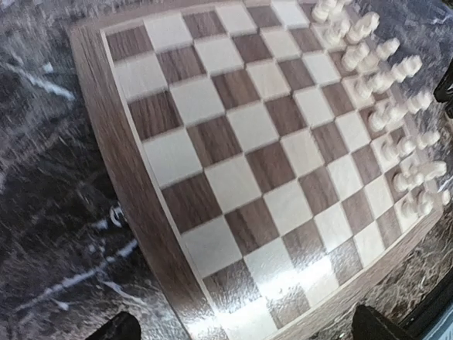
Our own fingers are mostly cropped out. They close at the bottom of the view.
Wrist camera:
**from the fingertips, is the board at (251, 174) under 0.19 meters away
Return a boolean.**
true

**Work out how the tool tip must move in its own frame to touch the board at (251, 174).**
0.004 meters right, 0.023 meters up, 0.102 meters forward

